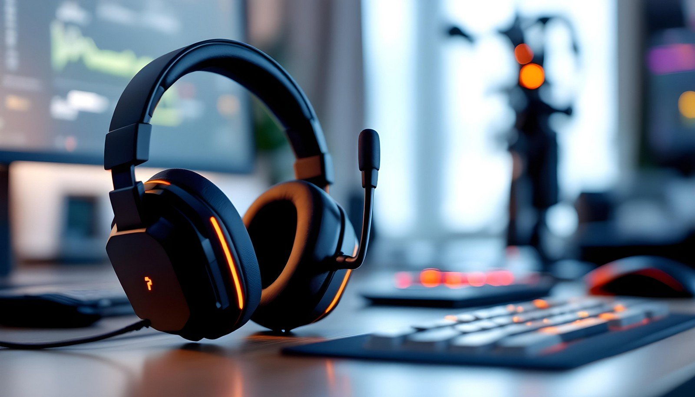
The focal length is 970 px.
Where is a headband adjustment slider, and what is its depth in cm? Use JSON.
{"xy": [126, 147], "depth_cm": 61.6}
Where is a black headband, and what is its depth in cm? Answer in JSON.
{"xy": [233, 68], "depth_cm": 70.8}
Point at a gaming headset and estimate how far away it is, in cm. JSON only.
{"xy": [206, 229], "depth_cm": 60.0}
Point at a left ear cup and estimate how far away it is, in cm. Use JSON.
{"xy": [231, 229], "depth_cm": 60.9}
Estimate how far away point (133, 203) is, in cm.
60.7
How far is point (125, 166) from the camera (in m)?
0.618
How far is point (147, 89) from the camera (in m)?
0.619
